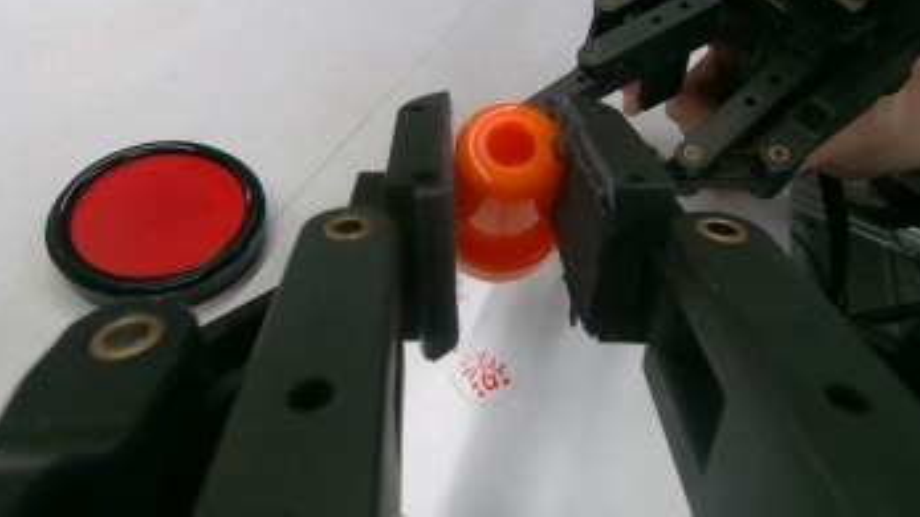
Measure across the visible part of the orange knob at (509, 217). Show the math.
True size ≈ 3.2 cm
Endpoints: (509, 104), (509, 279)
Apparent size = 279 - 104 = 175 px
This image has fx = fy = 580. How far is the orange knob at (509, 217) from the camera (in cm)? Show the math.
Distance = focal length × true size / apparent size = 580 × 3.2 / 175 = 10.6 cm
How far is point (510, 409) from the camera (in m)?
0.186
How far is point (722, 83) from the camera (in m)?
0.223
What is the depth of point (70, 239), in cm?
18.5
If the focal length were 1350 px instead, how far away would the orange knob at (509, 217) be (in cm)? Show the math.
Distance = focal length × true size / apparent size = 1350 × 3.2 / 175 = 24.7 cm
